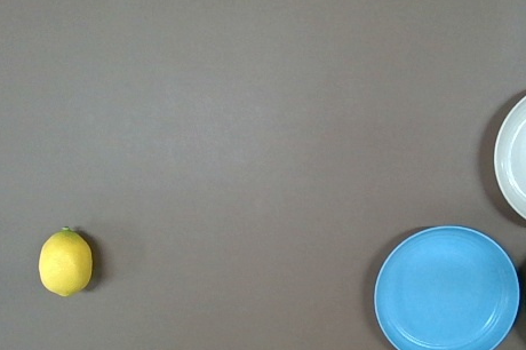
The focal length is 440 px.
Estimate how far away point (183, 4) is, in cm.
58.5
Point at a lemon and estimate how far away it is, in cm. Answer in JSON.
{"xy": [64, 265], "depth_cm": 57.5}
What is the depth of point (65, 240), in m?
0.587
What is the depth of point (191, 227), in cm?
62.2
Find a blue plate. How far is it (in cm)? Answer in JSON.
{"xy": [447, 293], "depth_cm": 61.8}
